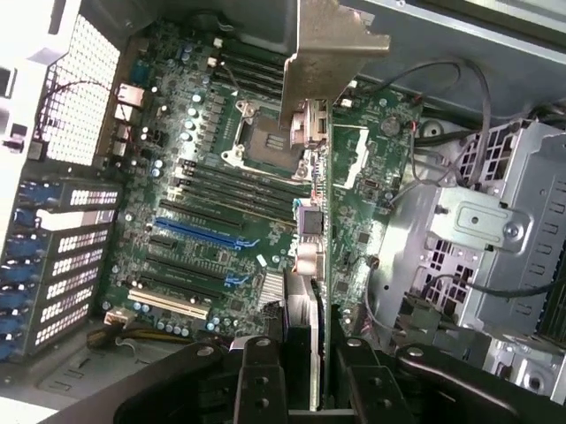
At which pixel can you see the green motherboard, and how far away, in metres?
(204, 202), 0.374 metres

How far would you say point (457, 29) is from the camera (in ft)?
0.768

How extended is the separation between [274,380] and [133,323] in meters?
0.345

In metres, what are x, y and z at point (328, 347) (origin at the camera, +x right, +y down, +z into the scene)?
(0.015, 0.043, 0.114)

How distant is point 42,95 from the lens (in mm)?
224

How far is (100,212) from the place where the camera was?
335 millimetres

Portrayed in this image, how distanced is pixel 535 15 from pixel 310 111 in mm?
213

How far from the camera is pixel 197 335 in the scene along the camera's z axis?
1.240 ft

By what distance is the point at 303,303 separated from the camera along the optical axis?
12.9 cm

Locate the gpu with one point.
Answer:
[314,221]

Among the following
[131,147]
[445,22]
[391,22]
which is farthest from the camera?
[131,147]

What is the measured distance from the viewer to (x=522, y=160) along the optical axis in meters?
0.304

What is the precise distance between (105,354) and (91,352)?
1.2cm

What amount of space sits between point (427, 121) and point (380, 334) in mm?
246

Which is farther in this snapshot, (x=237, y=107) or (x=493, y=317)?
(x=237, y=107)

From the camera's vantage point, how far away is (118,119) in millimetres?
347

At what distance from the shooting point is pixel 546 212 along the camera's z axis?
1.004 feet

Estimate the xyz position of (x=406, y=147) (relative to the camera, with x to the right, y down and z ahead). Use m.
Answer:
(0.136, -0.075, 0.380)

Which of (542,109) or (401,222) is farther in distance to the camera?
(401,222)
